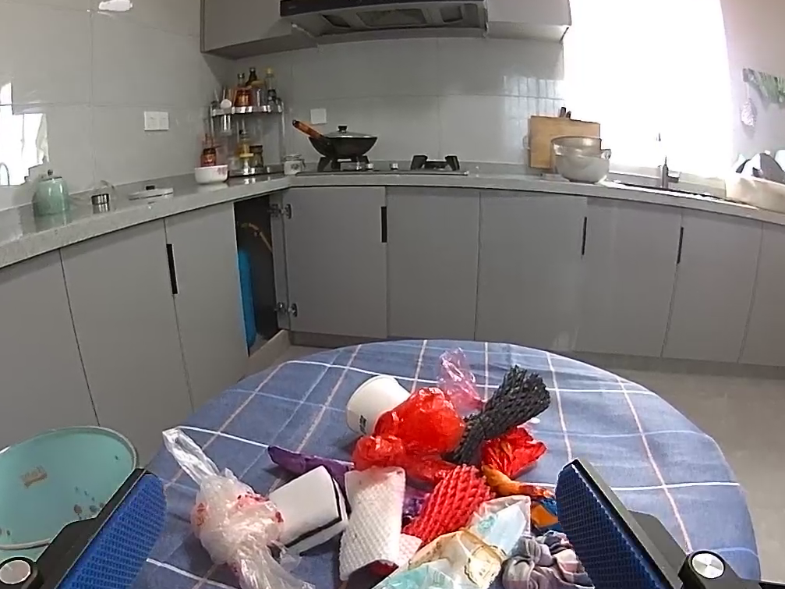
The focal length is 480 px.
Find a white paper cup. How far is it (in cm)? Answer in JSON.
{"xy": [381, 393], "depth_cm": 46.5}
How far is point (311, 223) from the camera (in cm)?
204.2
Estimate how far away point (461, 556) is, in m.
0.275
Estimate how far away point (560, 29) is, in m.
1.687
